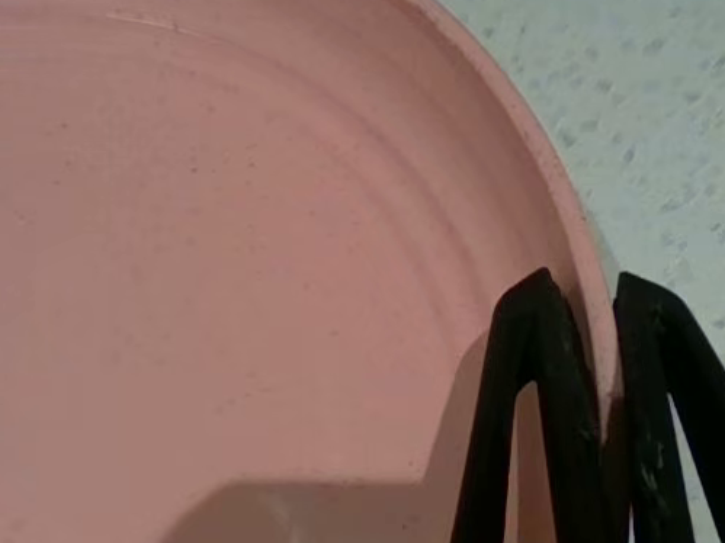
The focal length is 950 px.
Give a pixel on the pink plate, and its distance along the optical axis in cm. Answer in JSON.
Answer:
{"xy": [25, 294], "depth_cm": 18.8}

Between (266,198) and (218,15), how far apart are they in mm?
40

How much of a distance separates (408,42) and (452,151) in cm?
2.1

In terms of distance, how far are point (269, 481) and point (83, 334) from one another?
46 millimetres

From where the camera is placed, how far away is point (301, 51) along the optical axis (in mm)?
190

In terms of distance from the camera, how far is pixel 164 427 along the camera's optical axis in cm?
17.2

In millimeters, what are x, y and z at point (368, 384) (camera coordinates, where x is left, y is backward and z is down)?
(-2, -164, 19)

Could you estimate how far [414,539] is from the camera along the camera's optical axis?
147 millimetres

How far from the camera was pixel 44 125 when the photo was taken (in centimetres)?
20.2

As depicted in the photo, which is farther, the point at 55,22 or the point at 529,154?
the point at 55,22

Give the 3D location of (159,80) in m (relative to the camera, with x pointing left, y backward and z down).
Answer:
(0.038, -0.200, -0.037)

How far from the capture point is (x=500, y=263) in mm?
156

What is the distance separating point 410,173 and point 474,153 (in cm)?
1.7

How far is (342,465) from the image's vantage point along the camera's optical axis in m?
0.159

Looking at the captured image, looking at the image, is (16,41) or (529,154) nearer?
(529,154)

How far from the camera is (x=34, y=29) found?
0.692ft

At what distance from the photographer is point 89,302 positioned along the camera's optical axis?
18.5 cm
